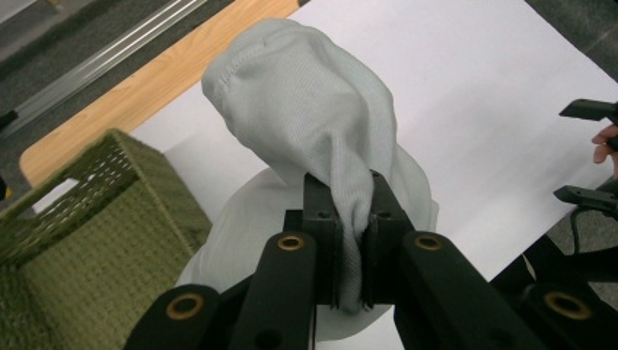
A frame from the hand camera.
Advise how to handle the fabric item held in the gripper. Keep a firm pinch on the fabric and lift it slowly so it doesn't slip or snag.
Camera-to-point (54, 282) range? 43.8 cm.
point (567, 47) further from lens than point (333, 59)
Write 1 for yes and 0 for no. 1
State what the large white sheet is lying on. A wooden tabletop
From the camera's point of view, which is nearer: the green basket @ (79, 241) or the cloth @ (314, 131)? The cloth.
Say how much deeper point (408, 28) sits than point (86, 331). 7.5 cm.
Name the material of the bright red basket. The basket is green, and looks woven.
